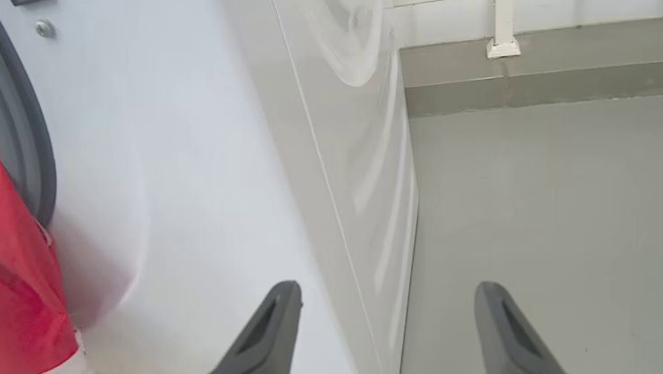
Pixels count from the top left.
is the low kerb at x=651, y=72 closer than 50 centimeters to the camera Answer: no
is the spot at x=601, y=370 closer than 60 centimeters to the camera Answer: yes
is the spot at x=444, y=217 closer than 90 centimeters to the camera Answer: yes
is the spot at x=129, y=146 closer than 50 centimeters to the camera Answer: yes
